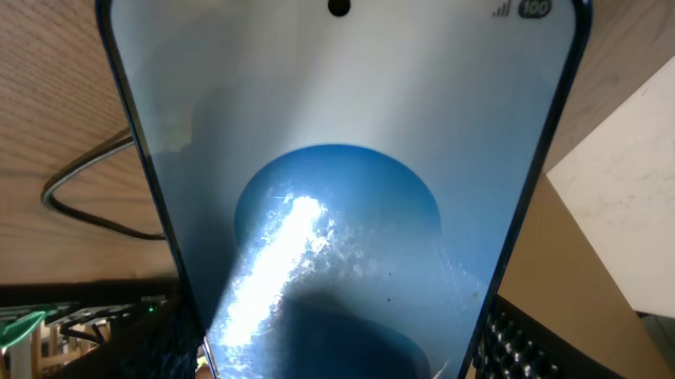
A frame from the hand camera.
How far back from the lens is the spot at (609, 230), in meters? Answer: 0.717 meters
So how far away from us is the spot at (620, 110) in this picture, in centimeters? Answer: 53.1 centimeters
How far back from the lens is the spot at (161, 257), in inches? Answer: 16.4 inches
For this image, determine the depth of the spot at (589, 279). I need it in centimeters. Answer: 79.6 centimeters
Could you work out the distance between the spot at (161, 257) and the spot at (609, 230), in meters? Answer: 0.842 meters
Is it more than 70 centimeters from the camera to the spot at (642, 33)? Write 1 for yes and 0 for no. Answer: 0
